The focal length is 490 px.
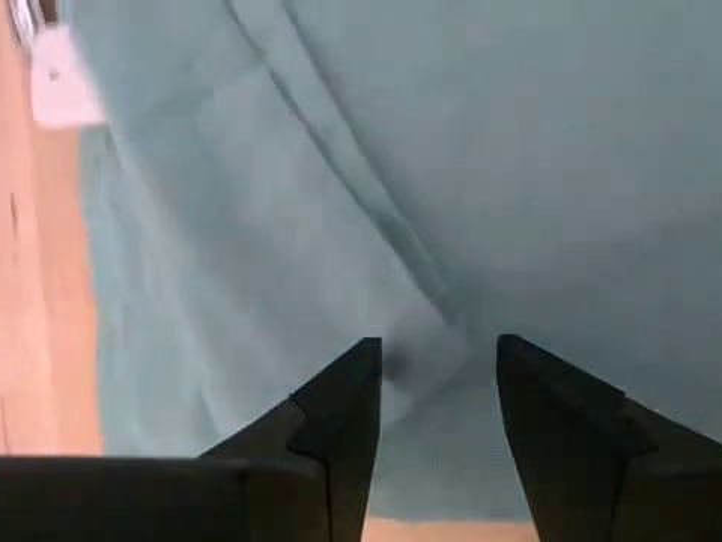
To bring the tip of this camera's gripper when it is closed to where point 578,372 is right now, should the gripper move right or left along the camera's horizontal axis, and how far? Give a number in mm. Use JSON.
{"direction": "right", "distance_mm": 19}

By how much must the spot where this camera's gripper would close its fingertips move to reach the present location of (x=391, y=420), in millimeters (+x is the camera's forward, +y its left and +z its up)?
(19, 10, -19)

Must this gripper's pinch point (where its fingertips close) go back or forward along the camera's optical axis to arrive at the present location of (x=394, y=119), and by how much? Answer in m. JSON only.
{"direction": "forward", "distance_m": 0.020}

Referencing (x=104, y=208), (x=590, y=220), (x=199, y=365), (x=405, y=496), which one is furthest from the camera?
(x=104, y=208)

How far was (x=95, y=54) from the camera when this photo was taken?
170mm

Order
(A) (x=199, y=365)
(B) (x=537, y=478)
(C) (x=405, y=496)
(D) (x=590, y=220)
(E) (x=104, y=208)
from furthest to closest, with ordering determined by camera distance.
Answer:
(E) (x=104, y=208)
(A) (x=199, y=365)
(C) (x=405, y=496)
(D) (x=590, y=220)
(B) (x=537, y=478)

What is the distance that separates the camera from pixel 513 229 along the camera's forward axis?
0.371 feet

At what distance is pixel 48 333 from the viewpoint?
0.196 m

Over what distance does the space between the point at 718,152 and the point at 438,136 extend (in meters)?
0.061

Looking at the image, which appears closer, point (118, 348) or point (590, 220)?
point (590, 220)

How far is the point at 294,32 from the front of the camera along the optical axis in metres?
0.144

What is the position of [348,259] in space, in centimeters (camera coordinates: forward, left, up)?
(13.4, 0.3, 0.3)

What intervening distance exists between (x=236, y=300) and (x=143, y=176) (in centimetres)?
5.6

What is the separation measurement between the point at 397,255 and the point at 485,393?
0.134 feet

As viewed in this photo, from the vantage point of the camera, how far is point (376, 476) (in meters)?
0.129

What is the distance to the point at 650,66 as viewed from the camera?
0.100m

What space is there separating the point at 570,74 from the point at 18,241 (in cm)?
21.3

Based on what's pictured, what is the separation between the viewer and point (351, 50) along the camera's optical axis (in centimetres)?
13.5

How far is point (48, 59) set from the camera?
172 millimetres

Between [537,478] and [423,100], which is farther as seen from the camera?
[423,100]

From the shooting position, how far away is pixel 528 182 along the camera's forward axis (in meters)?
0.112

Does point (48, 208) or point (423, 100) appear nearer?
point (423, 100)

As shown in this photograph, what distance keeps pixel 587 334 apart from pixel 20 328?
212 mm

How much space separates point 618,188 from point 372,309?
66mm

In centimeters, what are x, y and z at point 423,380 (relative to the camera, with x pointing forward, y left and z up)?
(12.3, -1.6, -2.8)

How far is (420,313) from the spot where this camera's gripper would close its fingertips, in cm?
1.8

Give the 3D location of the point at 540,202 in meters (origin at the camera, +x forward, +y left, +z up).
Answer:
(0.110, -0.042, 0.016)
